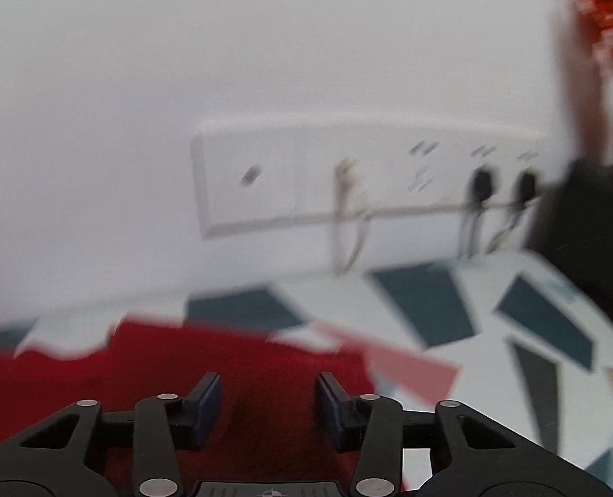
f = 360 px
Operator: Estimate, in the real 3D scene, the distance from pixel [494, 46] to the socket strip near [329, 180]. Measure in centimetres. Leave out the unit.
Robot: 24.0
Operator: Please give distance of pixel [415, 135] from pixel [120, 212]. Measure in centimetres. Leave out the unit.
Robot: 27.2
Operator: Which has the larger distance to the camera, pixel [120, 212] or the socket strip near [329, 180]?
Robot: socket strip near [329, 180]
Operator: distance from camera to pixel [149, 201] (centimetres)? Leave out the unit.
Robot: 28.8
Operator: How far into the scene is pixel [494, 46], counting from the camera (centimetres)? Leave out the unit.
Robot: 31.5
